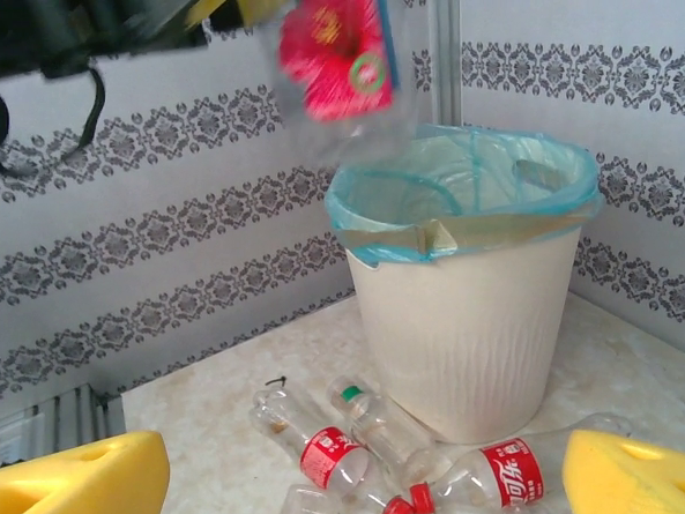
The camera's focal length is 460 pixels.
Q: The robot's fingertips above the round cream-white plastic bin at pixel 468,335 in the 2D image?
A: No
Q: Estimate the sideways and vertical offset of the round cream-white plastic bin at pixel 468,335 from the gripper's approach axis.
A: Right: 3.9 inches and down: 6.4 inches
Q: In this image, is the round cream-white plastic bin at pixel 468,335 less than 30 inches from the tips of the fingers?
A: Yes
